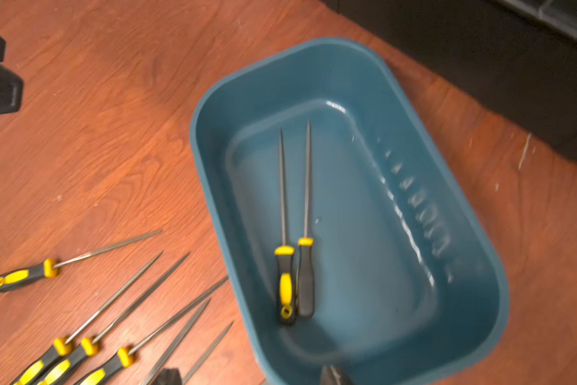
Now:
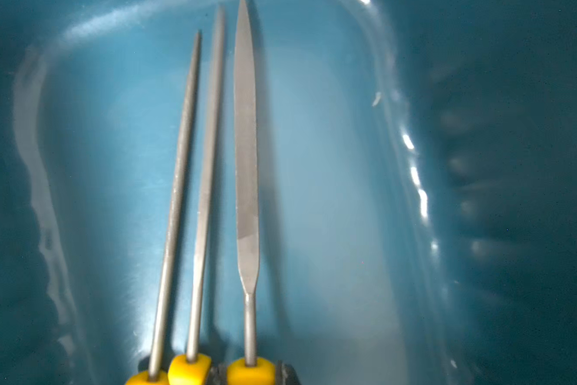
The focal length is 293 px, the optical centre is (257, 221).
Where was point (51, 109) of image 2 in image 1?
[241, 158]
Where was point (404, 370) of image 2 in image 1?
[389, 233]
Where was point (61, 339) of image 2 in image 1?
[249, 236]
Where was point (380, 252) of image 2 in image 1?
[369, 189]
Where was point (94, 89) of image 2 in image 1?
[255, 149]
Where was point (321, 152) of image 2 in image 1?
[339, 157]
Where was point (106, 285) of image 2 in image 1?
[264, 215]
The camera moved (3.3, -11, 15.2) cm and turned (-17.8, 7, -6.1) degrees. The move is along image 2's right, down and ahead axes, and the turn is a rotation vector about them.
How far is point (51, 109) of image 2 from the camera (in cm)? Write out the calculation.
Same point in image 1: (241, 158)
Lens distortion: small, but non-square pixels can throw off triangulation
Depth by eye: about 10.0 cm
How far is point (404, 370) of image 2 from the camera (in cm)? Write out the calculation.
Same point in image 1: (389, 233)
Lens distortion: small, but non-square pixels can throw off triangulation
Depth by eye: about 10.6 cm
